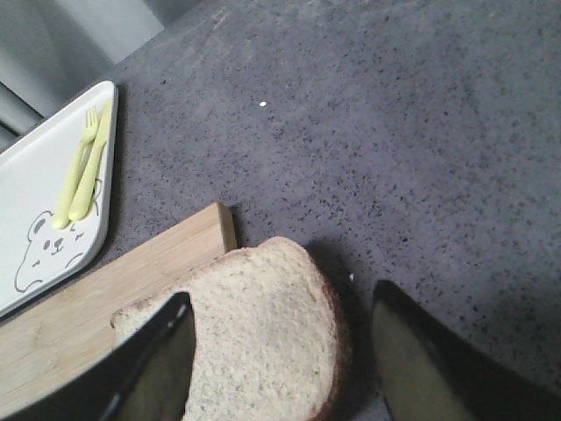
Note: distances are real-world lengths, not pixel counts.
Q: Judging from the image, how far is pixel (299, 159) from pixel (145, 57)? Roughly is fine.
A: 32 cm
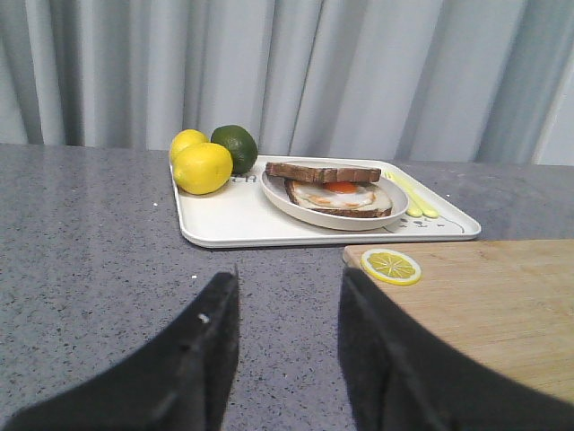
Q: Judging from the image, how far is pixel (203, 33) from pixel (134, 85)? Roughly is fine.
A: 14 cm
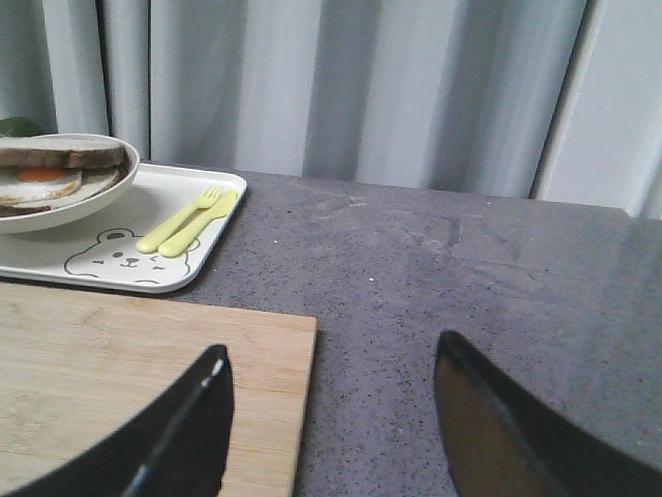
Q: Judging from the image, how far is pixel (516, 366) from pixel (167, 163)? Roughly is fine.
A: 54 cm
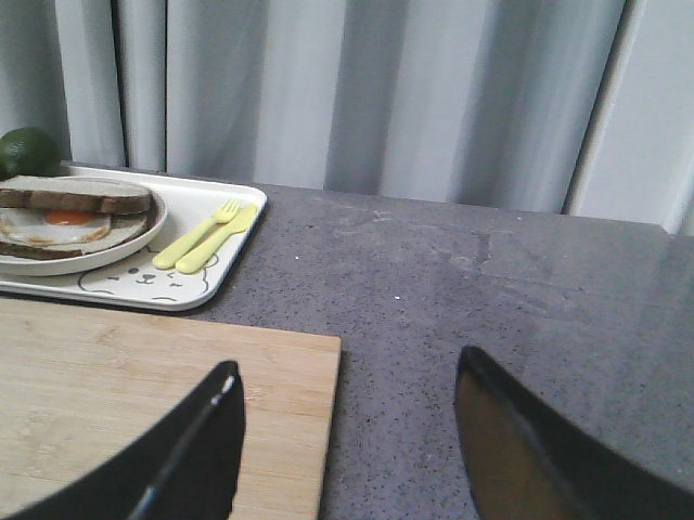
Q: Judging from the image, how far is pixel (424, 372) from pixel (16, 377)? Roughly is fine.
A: 28 cm
